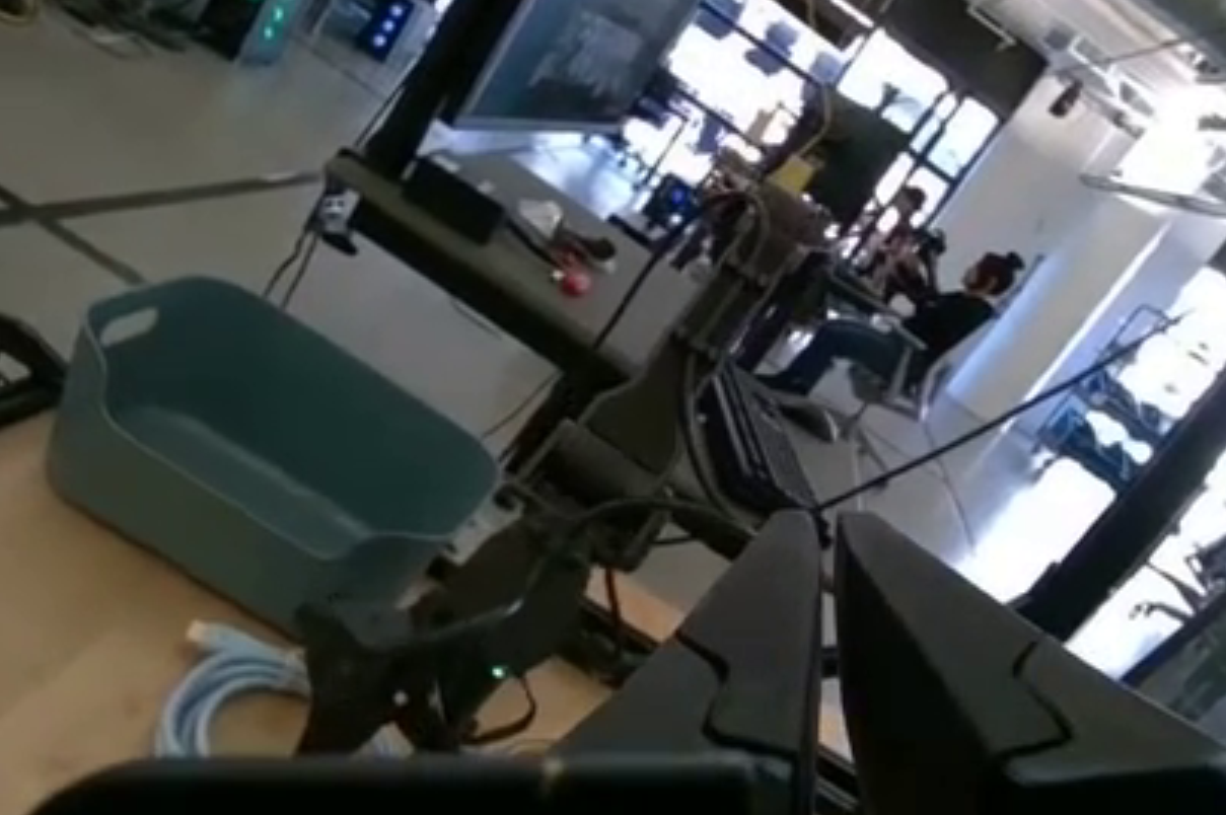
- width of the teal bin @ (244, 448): 24.5 centimetres
